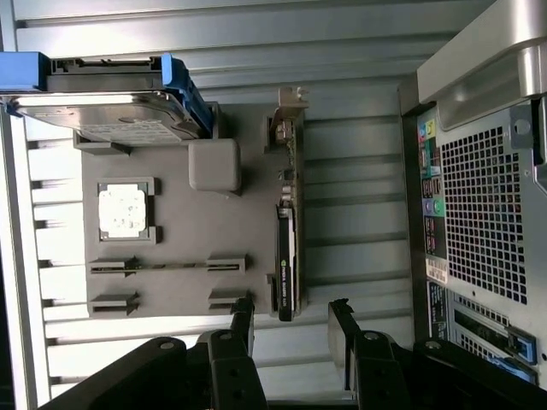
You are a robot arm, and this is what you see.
### Is the distance from the camera to the surface at 58,366 smaller than the distance from the camera to the gpu at 286,231?
Nope.

### Find the distance between the surface at 420,221 and the camera. Report lengths in metres.
Around 0.321 m.

### What's the distance from my viewpoint to the surface at 219,224? Report lengths in metres.
Around 0.331 m.

### Estimate the depth separation of the surface at 427,98 relative to the surface at 502,43. Report lengths in metres.
Around 0.089 m.

